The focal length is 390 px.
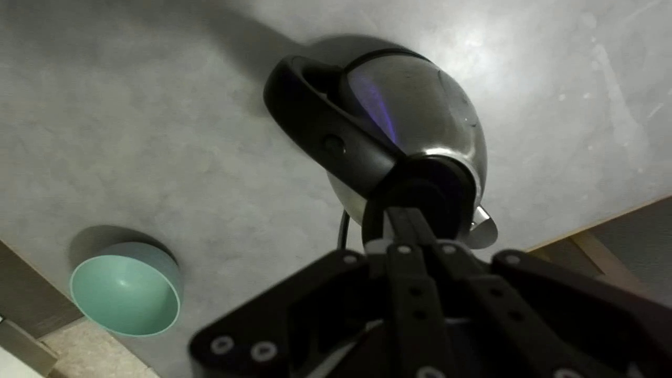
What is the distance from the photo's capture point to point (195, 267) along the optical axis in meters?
0.594

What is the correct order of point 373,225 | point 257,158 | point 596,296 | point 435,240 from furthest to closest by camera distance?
point 257,158
point 373,225
point 435,240
point 596,296

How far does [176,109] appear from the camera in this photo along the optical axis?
1.564ft

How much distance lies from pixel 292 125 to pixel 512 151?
1.115 ft

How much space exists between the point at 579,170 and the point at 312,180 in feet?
1.154

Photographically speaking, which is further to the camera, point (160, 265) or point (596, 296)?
point (160, 265)

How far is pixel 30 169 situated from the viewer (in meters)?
0.520

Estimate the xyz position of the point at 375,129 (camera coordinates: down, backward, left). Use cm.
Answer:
(-4.4, -27.5, -2.7)

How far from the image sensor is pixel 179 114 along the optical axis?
0.480 meters

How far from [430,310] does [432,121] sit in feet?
0.715

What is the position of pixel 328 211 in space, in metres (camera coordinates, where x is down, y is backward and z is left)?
(0.029, -0.542, 0.011)

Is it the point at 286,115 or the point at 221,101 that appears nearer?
the point at 286,115

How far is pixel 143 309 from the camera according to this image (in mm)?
585

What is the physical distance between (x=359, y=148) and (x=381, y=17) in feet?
0.769

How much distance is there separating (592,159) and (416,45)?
10.94 inches

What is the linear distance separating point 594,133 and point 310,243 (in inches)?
15.76

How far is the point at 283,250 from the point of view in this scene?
1.889 ft

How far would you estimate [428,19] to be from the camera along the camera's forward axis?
1.392 ft

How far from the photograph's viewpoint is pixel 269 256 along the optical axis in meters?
0.582

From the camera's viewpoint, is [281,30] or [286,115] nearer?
[286,115]

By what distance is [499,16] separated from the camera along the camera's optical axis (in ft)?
1.384

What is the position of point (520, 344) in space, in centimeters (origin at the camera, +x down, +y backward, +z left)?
(3.1, -7.8, -3.7)

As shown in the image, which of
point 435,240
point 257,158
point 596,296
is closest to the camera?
point 596,296
